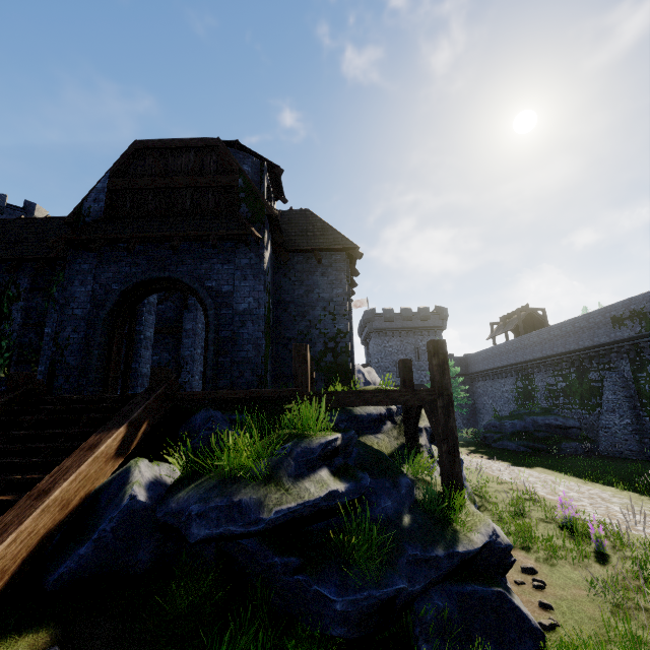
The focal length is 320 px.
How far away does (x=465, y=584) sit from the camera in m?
4.99

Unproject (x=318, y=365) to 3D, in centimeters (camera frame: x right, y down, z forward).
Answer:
(-26, 156, 1262)

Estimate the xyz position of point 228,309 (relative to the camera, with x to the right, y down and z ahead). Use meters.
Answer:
(-3.00, -0.49, 10.06)

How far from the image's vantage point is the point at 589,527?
904 centimetres

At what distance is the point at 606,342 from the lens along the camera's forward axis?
23.3 metres

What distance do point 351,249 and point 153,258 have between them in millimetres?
7227

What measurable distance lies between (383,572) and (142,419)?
4.68 metres

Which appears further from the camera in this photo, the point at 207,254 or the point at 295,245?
the point at 295,245

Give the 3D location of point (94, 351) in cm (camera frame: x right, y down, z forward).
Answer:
(-674, 79, 952)

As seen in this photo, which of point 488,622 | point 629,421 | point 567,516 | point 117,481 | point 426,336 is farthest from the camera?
point 426,336

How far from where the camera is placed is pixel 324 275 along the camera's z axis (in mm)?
13508

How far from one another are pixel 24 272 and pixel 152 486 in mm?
14229

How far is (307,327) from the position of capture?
42.6ft

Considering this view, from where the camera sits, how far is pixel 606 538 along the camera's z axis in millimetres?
8742

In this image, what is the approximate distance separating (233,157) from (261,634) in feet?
40.5

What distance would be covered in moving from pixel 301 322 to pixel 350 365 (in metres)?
2.60

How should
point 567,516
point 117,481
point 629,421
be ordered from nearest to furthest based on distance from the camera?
point 117,481 → point 567,516 → point 629,421

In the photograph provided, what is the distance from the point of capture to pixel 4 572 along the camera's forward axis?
3352 mm

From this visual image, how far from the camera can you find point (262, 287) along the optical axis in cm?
1017

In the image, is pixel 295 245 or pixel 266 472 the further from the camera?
pixel 295 245

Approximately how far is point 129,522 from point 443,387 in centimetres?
574

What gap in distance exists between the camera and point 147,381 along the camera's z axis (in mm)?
13195
